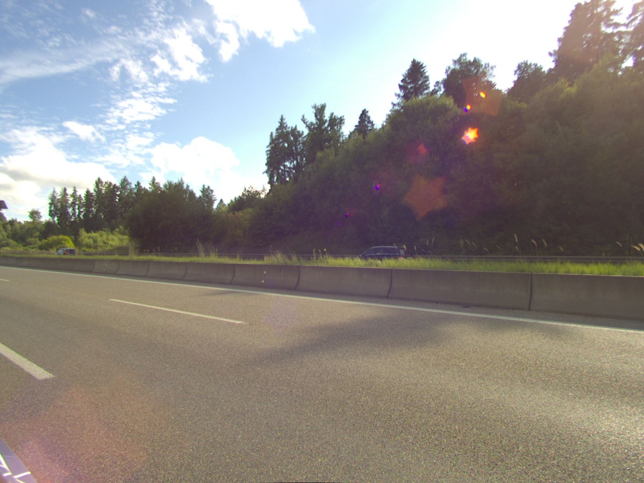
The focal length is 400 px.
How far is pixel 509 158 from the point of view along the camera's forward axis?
28679 mm

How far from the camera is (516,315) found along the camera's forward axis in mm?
8372

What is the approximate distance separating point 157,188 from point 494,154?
2002 inches

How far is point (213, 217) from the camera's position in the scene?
199 feet

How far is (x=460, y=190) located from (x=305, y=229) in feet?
67.2

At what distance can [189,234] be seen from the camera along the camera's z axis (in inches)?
2374

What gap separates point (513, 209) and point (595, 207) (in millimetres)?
4951

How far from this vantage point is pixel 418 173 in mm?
37457

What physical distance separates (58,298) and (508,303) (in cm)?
1251

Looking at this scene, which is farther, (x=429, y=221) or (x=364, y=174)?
(x=364, y=174)

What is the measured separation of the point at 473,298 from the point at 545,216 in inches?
882

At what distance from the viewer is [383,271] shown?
1135cm

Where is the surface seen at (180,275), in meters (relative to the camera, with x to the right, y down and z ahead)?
(-6.41, 1.50, 18.01)

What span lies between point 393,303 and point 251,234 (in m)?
40.4

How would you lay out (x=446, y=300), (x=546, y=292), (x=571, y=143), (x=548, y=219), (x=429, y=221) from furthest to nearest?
(x=429, y=221) → (x=548, y=219) → (x=571, y=143) → (x=446, y=300) → (x=546, y=292)

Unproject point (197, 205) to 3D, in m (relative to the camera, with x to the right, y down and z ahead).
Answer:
(-19.26, -5.36, 61.34)

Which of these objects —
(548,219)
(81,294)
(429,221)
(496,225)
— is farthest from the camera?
(429,221)

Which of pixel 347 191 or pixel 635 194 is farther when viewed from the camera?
pixel 347 191

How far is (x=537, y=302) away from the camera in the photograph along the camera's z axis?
8.84 metres

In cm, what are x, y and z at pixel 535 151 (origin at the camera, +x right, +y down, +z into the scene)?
(1477, -603, 2835)

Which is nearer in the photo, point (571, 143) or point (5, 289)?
point (5, 289)

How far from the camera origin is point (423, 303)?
10.1m

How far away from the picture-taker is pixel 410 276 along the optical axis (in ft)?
35.6
